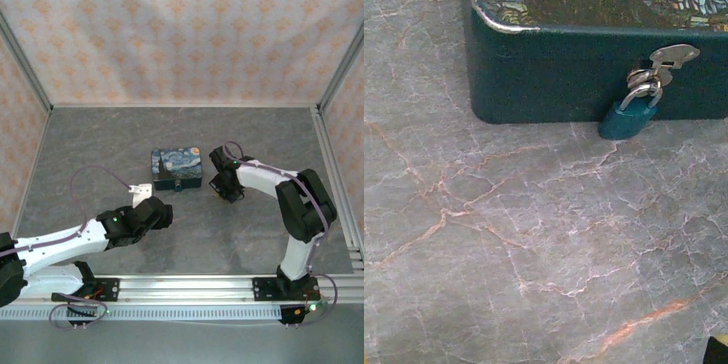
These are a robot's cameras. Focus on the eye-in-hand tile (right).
Left or right of the gripper: the hasp at pixel column 670, row 57?
right

how far do I still have to push forward to be even with the hasp at pixel column 670, row 57
Use cm. Just the number.
11.1

Please tell me how far I should go up or down in the end effector's frame to center on the hasp at pixel column 670, row 57. Use cm. Just the number. Count up as positive.
6.4

